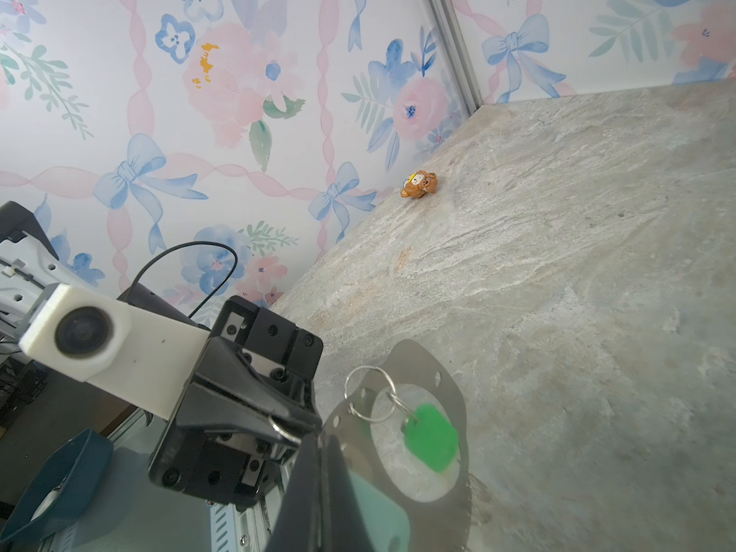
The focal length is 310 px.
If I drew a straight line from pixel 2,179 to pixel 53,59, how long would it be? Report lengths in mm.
206 mm
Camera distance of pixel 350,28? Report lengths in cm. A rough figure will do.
62 cm
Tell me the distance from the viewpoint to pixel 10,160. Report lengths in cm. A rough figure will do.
43 cm
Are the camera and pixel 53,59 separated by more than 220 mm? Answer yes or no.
yes
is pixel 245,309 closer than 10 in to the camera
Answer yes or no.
yes
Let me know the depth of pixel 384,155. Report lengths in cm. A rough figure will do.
76 cm
